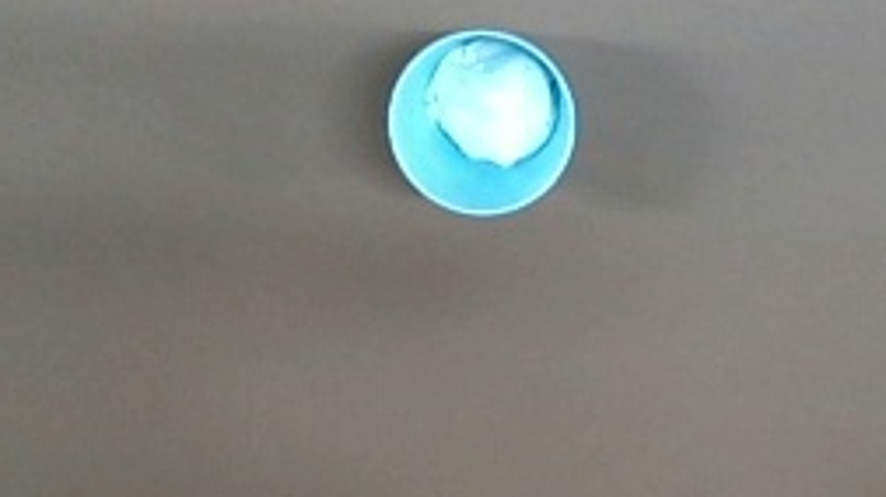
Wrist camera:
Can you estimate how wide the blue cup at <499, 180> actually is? 8.2 centimeters
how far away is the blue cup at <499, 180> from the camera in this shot 60.0 centimeters
